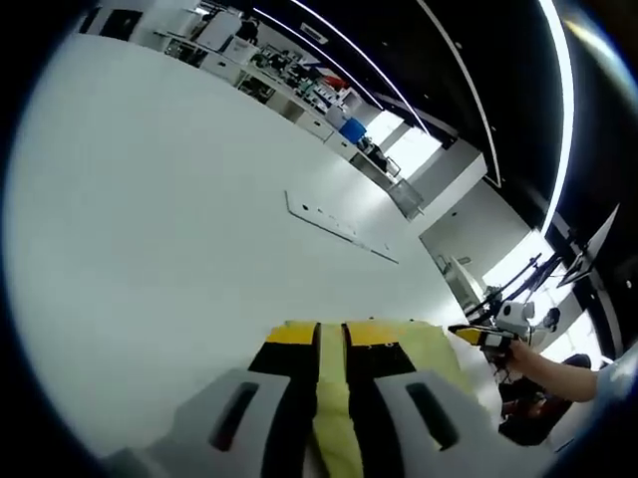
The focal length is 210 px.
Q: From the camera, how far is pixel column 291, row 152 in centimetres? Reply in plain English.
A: Somewhere near 46.3 cm.
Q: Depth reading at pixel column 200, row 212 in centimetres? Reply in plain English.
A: I'd say 16.7 cm.
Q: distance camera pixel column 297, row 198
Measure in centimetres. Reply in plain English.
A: Depth: 31.9 cm.
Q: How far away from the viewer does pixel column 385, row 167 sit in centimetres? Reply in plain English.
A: Depth: 264.1 cm.
